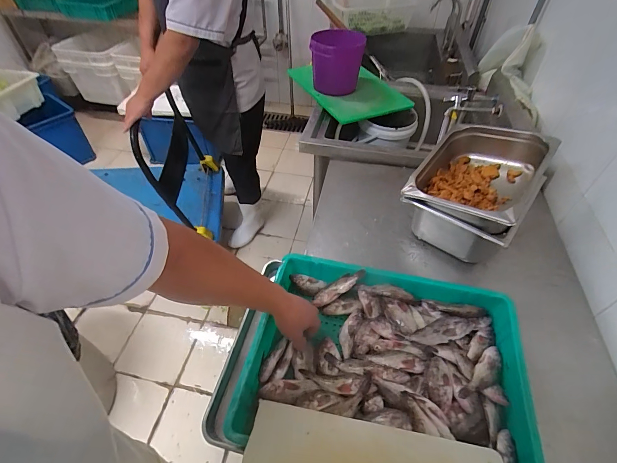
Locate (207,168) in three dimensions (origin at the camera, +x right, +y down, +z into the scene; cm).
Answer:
(-57.8, -36.4, 185.5)

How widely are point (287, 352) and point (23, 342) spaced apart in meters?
0.50

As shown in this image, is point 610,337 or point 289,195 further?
point 289,195

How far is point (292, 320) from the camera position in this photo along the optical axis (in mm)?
600

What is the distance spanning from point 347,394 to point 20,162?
1.916 ft

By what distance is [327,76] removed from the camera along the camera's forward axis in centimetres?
136.4

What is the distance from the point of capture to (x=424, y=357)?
0.66 m

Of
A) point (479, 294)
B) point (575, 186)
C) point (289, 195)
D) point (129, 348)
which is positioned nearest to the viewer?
point (479, 294)

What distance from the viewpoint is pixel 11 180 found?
0.648ft

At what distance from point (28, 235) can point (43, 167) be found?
0.05 metres

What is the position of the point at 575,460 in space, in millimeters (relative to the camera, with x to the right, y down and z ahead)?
(496, 426, 601)

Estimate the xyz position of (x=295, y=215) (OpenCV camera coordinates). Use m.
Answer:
(-0.080, -0.103, 2.044)

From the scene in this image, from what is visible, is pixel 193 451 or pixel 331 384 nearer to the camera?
pixel 331 384

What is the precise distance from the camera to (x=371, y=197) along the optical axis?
106.8cm

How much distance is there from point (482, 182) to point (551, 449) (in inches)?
24.09

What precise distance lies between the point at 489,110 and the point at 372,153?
61.3 cm

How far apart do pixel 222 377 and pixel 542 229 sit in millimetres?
1028

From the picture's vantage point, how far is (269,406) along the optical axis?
0.54m

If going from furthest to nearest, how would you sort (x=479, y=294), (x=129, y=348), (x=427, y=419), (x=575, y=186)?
(x=129, y=348), (x=575, y=186), (x=479, y=294), (x=427, y=419)

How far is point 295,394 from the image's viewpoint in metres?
0.60

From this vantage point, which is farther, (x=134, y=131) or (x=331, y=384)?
(x=134, y=131)

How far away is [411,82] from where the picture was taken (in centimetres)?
166.1

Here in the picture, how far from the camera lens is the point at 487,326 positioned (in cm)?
72.2
